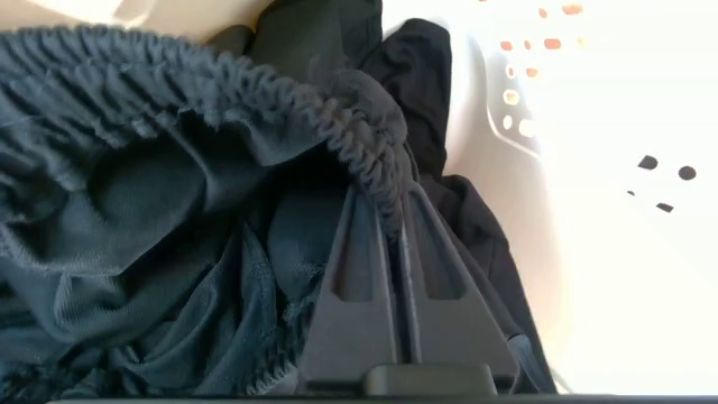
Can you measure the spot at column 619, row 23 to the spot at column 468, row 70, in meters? 0.176m
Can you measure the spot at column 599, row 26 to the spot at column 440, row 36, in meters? 0.170m
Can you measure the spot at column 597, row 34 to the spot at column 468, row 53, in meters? 0.156m
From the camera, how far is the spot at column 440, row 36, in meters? 0.414m
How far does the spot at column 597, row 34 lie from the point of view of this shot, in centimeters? 28.8cm
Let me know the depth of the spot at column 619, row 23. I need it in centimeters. 26.9cm
